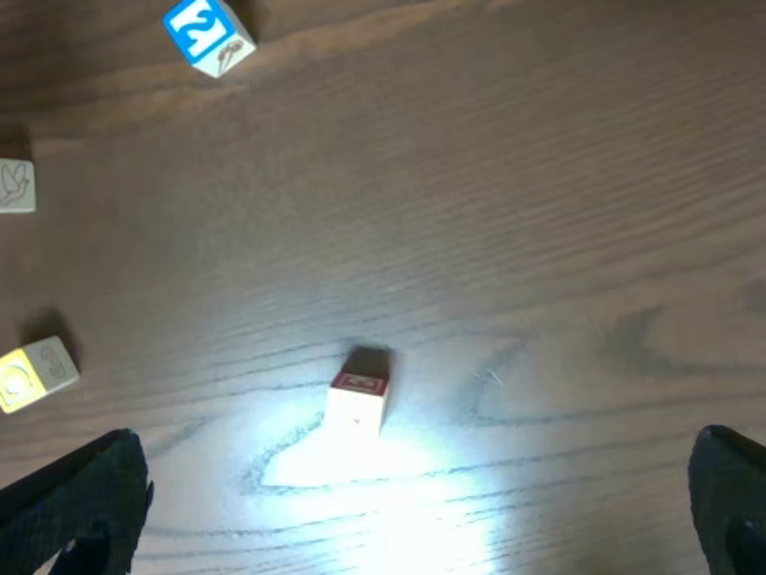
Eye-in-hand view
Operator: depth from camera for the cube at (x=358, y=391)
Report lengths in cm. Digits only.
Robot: 29.9
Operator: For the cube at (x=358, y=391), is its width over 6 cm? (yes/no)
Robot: No
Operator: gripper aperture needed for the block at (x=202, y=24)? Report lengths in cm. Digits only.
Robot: 3.4
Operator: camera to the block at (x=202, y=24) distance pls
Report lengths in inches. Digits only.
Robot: 11.1
